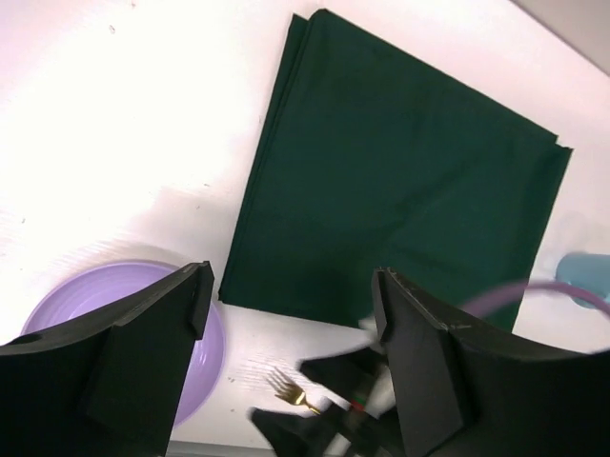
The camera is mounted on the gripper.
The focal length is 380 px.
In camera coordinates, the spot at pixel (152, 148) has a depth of 39 cm.
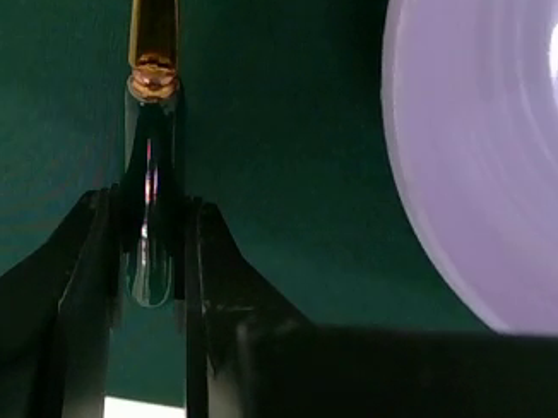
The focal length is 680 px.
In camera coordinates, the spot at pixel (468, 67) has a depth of 13 cm.
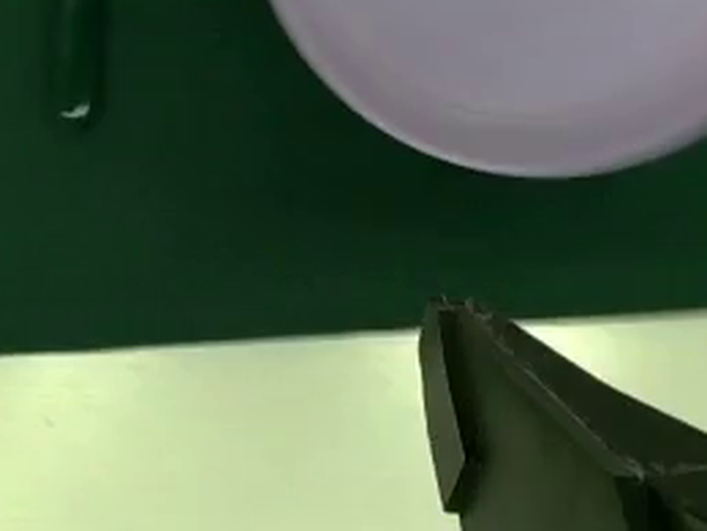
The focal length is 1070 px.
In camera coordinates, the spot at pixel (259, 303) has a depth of 38 cm.
